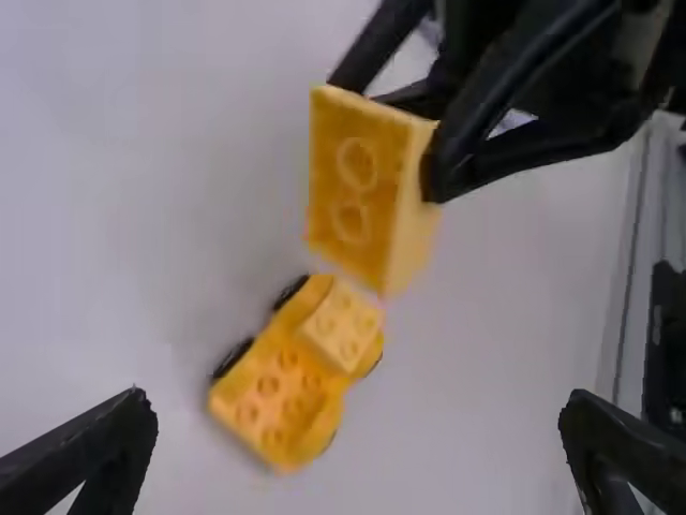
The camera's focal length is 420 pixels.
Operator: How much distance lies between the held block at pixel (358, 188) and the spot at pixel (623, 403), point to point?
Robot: 38.1 centimeters.
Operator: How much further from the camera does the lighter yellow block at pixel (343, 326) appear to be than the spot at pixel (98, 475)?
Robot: 12.7 centimeters.
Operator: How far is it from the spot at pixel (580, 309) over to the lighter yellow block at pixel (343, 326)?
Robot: 30.7 centimeters.
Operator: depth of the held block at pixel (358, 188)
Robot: 10.1 centimeters.
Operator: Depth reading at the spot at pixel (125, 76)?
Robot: 23.7 centimeters.
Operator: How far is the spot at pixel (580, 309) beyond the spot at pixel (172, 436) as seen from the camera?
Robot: 22.6 centimeters.
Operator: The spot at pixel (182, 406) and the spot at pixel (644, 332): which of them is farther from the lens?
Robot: The spot at pixel (644, 332).
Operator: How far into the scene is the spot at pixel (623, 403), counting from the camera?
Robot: 36.3 centimeters.
